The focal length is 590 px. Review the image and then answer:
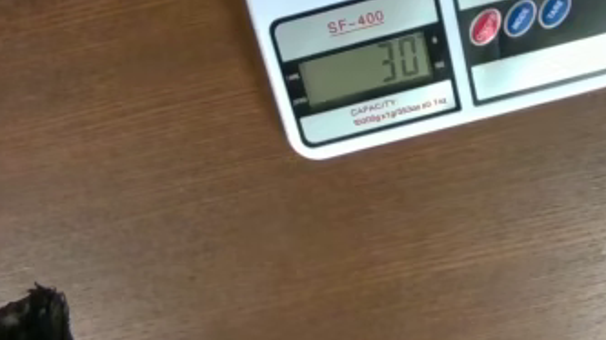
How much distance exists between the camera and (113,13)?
259 millimetres

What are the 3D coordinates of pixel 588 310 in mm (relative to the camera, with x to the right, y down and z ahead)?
(139, 68, 280)

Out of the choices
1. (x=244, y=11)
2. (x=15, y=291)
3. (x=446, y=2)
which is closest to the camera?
(x=446, y=2)

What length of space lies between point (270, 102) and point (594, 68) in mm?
139

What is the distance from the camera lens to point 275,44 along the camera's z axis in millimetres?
237

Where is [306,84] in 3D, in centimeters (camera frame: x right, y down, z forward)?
(0.2, -3.5, 24.2)

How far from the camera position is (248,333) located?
0.29 m

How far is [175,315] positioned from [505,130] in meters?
0.18

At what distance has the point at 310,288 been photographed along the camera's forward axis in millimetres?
286

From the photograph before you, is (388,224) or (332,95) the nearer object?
(332,95)

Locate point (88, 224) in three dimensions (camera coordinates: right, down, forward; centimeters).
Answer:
(-9.8, 2.5, 28.5)

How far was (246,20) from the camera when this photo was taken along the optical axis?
0.26 meters

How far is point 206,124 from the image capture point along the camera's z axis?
269 mm

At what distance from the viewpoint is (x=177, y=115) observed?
0.27 metres

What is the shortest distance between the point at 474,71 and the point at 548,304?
4.87 inches

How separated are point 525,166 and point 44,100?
0.715 feet

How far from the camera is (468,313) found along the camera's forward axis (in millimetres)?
284

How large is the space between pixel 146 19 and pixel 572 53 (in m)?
0.18

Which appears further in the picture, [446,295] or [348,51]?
[446,295]

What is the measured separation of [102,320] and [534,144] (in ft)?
0.72

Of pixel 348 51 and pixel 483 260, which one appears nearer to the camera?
pixel 348 51

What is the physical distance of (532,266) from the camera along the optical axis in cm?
27.6

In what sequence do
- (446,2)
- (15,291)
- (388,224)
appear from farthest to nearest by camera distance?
(15,291) > (388,224) > (446,2)
